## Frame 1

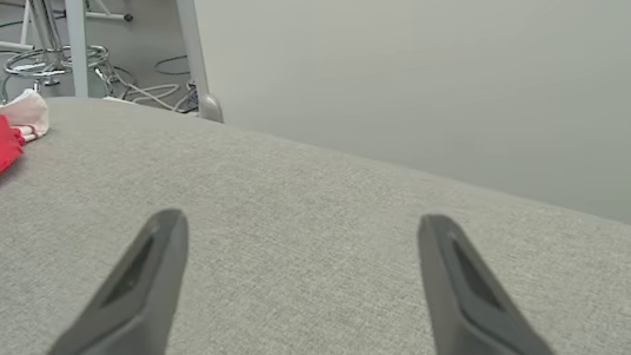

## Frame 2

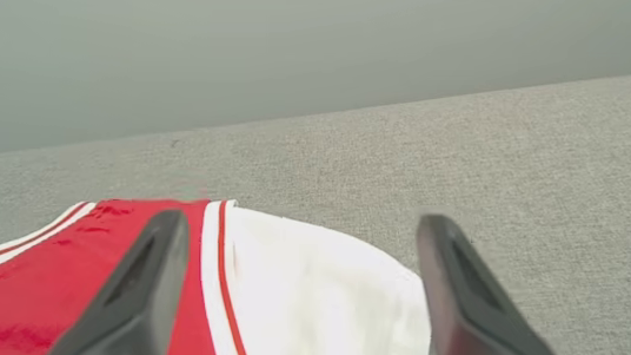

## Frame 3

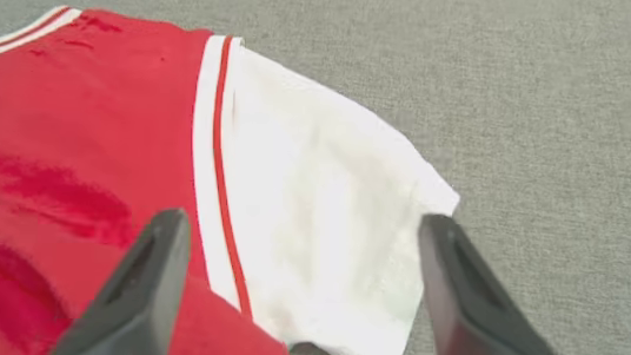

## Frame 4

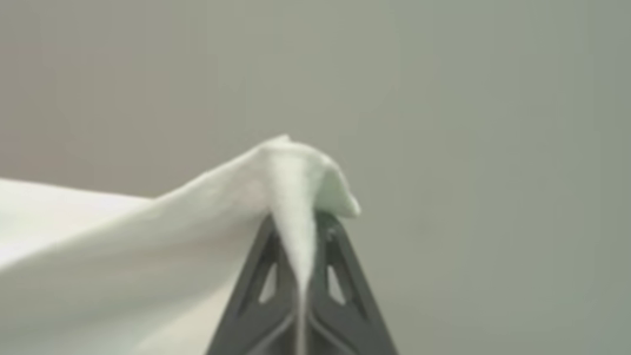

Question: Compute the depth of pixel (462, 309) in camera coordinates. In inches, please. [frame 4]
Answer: 11.6

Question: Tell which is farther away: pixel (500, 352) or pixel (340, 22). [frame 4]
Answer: pixel (500, 352)

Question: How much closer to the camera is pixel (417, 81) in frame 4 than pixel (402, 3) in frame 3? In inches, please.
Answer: 3.2

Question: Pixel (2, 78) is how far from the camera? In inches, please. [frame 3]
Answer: 10.2

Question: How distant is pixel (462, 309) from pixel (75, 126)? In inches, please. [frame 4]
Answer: 8.1

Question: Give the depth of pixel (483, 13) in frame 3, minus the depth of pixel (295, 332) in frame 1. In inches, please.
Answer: 2.7

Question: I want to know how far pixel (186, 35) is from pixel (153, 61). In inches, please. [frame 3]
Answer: 0.9

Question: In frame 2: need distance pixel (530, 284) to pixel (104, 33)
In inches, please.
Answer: 20.7

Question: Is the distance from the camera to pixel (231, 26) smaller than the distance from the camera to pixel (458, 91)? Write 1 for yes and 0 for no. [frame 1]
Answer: 0

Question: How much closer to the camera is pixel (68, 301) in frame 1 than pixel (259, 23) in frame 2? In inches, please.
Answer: 12.8

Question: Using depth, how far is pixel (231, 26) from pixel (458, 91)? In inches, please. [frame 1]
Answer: 13.0

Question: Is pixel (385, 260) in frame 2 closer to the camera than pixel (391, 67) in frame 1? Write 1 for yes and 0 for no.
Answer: 1

